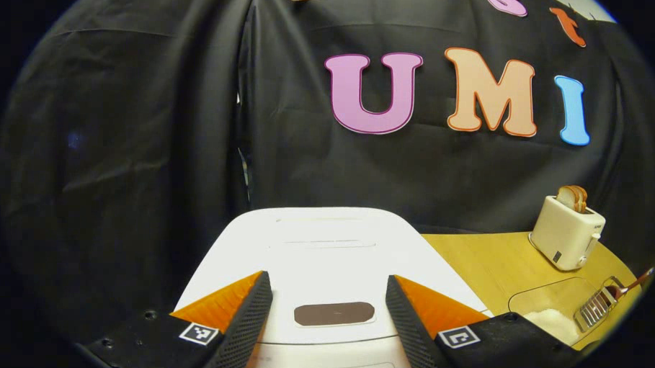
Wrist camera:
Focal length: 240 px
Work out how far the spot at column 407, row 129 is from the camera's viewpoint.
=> The spot at column 407, row 129 sits 25.8 inches from the camera.
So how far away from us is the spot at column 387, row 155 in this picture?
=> The camera sees the spot at column 387, row 155 at a depth of 27.2 inches.
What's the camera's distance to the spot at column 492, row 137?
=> From the viewpoint of this photo, the spot at column 492, row 137 is 22.9 inches away.
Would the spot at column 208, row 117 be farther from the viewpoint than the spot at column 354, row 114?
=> No.
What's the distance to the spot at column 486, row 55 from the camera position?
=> The spot at column 486, row 55 appears at a camera distance of 20.3 inches.
